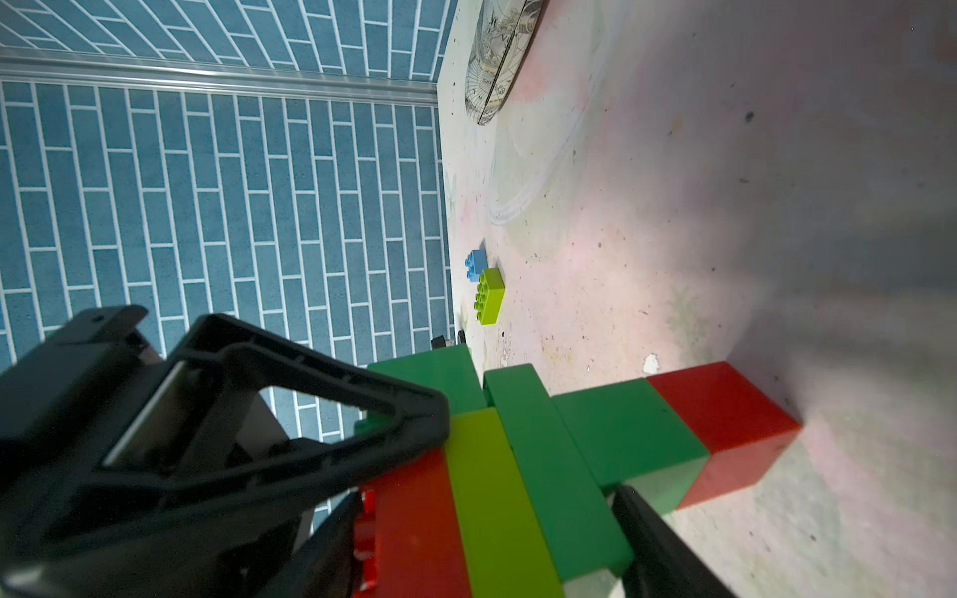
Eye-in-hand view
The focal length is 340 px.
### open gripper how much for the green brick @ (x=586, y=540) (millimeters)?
18

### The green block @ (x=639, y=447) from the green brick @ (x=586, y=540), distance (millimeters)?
34

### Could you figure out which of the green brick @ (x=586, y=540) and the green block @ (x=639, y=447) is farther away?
green block

